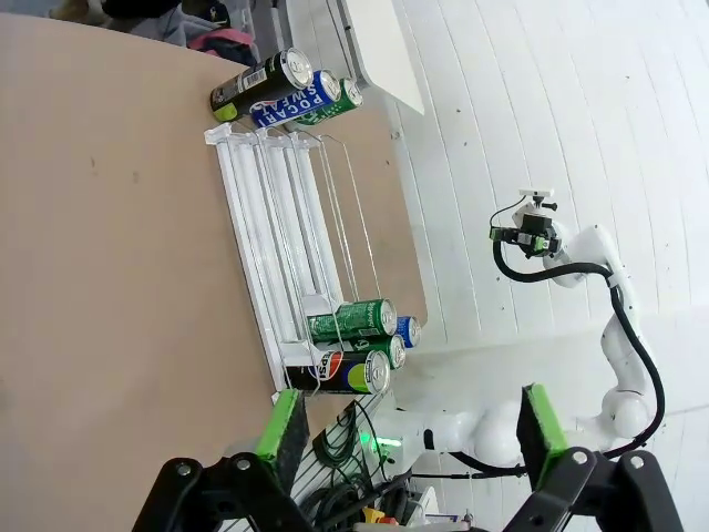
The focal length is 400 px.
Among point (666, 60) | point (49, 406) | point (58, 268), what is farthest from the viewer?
point (666, 60)

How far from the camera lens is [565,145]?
1713 mm

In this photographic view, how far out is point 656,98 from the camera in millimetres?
1438

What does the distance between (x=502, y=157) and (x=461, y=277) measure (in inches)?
25.98

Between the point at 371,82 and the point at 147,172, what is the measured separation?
2.781 feet

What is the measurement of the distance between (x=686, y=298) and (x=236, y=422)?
211.4cm

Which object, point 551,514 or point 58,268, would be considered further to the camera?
point 58,268

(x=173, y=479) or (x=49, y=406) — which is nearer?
(x=173, y=479)

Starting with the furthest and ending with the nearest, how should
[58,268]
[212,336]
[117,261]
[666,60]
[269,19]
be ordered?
[269,19], [666,60], [212,336], [117,261], [58,268]

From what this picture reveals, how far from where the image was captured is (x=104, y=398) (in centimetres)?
31.2

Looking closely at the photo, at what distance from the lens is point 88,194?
32.3cm

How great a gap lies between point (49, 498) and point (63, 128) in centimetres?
34.0

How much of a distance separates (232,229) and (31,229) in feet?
0.860

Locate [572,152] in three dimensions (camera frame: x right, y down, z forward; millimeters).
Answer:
(1065, -579, 1704)

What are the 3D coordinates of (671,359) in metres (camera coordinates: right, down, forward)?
(1.638, 0.456, 1.571)

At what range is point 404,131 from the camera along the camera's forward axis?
2071 mm

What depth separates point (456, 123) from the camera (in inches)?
76.25

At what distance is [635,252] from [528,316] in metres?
0.650

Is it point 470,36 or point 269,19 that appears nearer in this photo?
point 470,36

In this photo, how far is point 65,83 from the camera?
0.970 feet

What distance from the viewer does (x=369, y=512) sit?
89.1cm

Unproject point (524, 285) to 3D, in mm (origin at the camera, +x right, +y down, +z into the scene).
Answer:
(866, 72, 1914)

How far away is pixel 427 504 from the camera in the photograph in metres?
1.168
